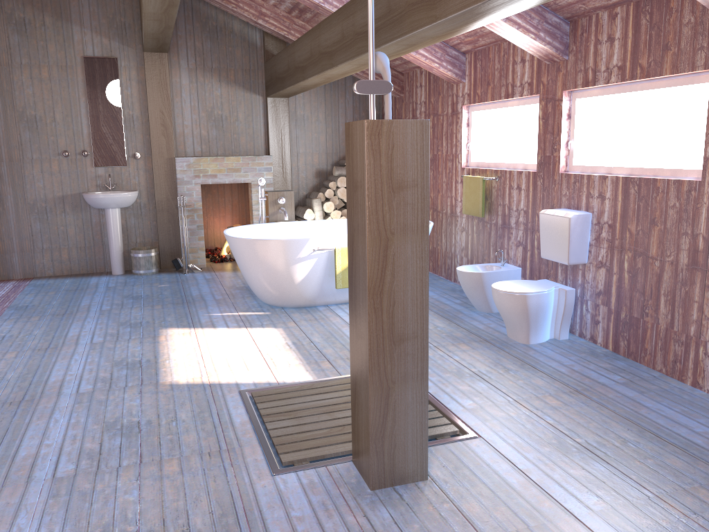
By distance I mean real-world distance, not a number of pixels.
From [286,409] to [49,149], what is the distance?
505 centimetres

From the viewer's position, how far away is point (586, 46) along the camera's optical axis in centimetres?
413

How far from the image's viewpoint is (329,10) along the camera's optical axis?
5289 millimetres

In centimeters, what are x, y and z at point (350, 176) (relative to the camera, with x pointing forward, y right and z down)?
(245, -2, -36)

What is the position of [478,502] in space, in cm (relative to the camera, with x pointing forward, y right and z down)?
(241, 49, 93)

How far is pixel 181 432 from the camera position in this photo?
3062mm

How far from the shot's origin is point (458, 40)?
5.45 meters

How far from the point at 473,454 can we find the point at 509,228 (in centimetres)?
282

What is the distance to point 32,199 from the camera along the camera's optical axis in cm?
682

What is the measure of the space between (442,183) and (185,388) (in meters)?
3.71

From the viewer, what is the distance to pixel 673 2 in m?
3.43

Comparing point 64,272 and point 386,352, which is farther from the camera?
point 64,272

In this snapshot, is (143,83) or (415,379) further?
(143,83)

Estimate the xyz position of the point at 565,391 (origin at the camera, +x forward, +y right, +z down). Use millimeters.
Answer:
(3481, 1195, 709)

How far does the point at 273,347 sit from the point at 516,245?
2222 millimetres

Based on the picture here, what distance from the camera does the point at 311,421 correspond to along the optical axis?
3.14 metres

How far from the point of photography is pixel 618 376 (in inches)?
145

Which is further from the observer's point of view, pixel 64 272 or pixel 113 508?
pixel 64 272

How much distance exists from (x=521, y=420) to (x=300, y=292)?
8.42ft

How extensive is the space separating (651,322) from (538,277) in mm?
1196

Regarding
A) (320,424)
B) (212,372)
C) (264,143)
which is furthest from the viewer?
(264,143)

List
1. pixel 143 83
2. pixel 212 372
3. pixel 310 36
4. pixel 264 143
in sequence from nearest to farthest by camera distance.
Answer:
pixel 212 372 → pixel 310 36 → pixel 143 83 → pixel 264 143

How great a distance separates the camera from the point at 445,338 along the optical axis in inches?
176
